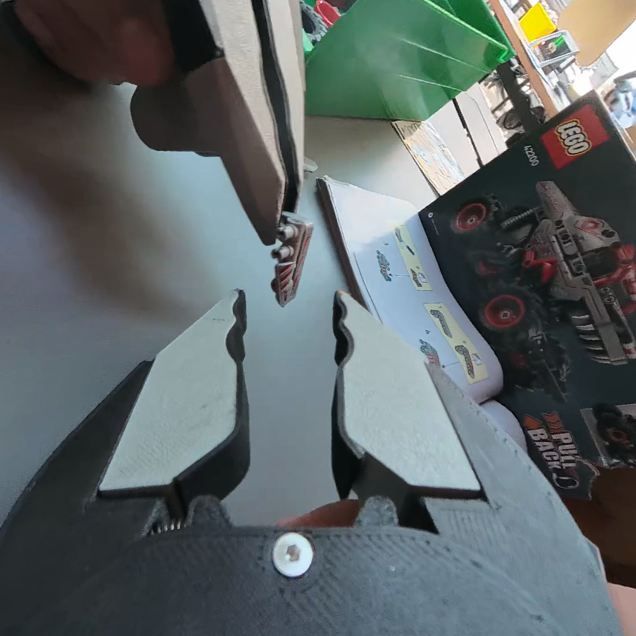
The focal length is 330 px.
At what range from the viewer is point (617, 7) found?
1.531m

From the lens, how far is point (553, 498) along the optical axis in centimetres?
6.5

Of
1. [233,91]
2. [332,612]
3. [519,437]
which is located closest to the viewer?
[332,612]

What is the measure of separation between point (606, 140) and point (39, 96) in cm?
32.8

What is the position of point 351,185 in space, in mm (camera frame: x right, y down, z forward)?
(25, -109, 282)

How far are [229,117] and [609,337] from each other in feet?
0.879

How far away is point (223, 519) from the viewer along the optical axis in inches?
2.21

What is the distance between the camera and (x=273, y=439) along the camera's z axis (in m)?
0.160

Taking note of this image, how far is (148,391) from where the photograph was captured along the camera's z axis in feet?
0.261

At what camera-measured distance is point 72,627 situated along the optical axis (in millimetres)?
39

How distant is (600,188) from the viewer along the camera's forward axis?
24.0cm

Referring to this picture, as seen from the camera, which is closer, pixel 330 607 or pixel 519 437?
pixel 330 607

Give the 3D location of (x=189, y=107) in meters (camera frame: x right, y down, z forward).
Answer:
(-0.049, -0.078, 0.121)

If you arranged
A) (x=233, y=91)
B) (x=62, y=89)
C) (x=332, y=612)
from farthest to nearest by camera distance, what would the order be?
(x=62, y=89)
(x=233, y=91)
(x=332, y=612)

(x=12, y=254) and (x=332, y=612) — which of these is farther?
(x=12, y=254)

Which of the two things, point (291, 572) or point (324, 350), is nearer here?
point (291, 572)

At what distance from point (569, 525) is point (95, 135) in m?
0.223

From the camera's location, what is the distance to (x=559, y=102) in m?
1.725

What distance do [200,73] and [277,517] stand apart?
0.174m

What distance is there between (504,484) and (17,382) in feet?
0.482

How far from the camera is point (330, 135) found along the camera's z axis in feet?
0.973

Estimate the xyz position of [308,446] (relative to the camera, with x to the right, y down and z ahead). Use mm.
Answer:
(-6, 67, 171)

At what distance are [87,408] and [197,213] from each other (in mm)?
113
